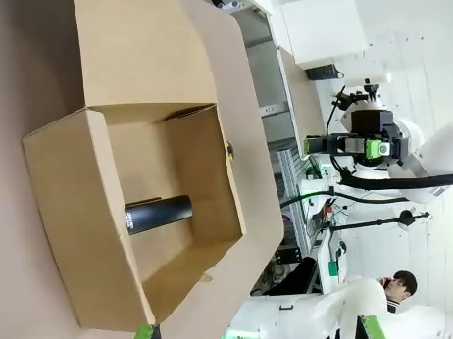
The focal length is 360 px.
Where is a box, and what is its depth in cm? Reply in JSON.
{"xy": [106, 255], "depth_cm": 26.3}
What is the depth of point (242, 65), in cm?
79.9
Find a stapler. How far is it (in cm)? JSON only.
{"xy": [159, 214], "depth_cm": 36.7}
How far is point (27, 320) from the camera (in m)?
0.252
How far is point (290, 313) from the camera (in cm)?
80.9
